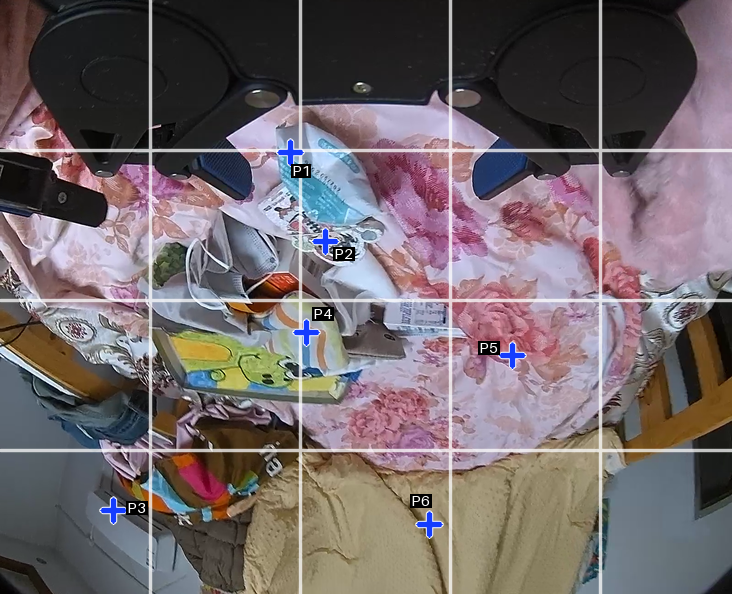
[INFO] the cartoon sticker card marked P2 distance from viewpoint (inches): 11.4
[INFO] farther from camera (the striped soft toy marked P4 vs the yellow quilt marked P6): yellow quilt
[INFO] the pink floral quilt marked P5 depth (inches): 16.3
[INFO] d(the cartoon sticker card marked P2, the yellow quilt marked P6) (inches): 41.1
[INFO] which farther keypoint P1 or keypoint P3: keypoint P3
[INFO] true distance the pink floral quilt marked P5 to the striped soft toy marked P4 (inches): 10.5
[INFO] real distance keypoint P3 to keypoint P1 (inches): 92.2
